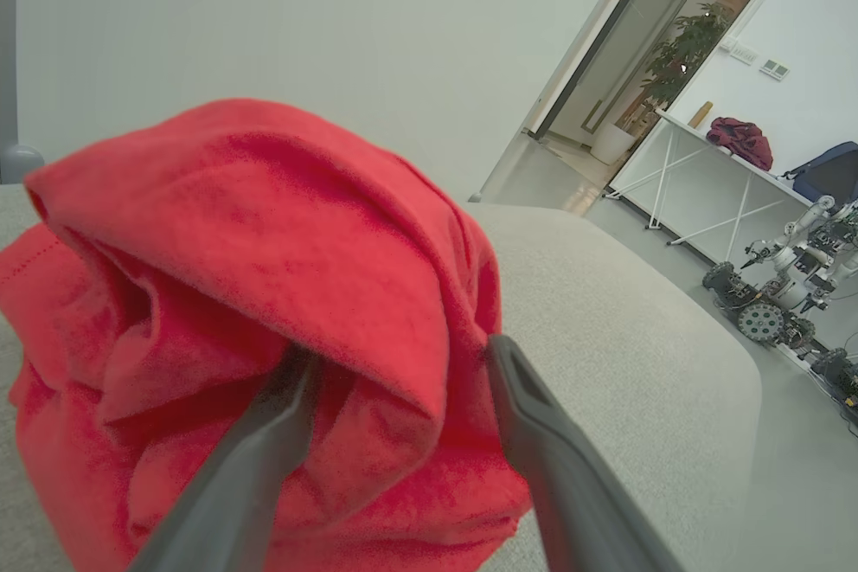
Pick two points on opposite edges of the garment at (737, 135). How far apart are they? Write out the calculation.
Real span ≈ 44.0 cm
Opposite edges: (712, 122), (771, 154)
Span in pixels = √((771 − 712)² + (154 − 122)²) = 67 px
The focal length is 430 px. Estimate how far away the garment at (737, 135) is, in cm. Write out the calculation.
Distance = focal length × real span / span in pixels = 430 × 44.0 / 67 = 282.4 cm
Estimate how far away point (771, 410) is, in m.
1.764
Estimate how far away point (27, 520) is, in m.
0.154
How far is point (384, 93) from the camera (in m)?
0.737
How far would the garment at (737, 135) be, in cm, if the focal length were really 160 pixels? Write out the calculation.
Distance = focal length × real span / span in pixels = 160 × 44.0 / 67 = 105.1 cm
